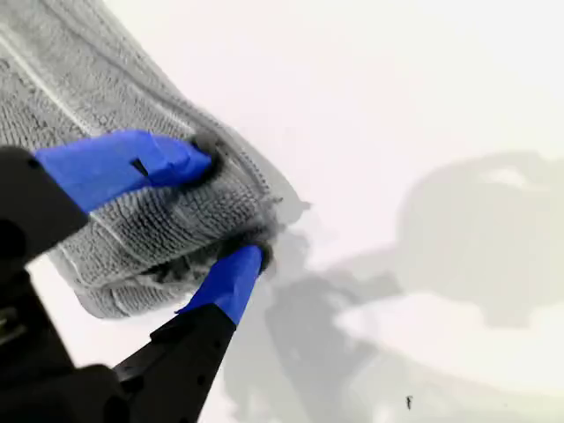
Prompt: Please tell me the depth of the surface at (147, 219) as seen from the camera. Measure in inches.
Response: around 6.4 inches

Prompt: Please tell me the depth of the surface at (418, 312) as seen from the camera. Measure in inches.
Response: around 6.2 inches

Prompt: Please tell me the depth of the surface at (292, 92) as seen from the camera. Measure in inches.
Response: around 5.8 inches

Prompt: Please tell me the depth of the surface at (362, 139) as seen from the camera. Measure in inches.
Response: around 5.6 inches

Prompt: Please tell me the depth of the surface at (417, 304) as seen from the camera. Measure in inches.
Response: around 6.2 inches

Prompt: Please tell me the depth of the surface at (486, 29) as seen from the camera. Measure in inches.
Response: around 4.8 inches

